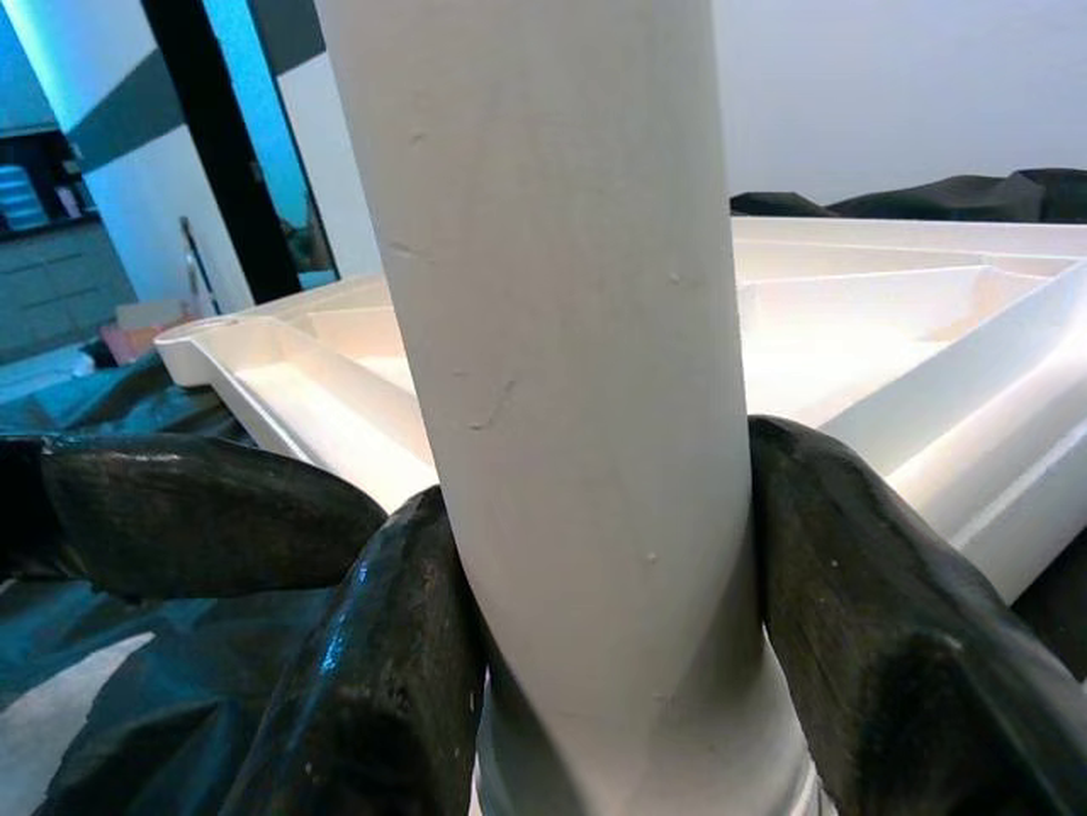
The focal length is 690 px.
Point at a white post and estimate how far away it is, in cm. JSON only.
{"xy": [537, 136], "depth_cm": 5.8}
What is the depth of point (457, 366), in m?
0.066
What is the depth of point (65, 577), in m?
0.139
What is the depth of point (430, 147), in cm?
6.1
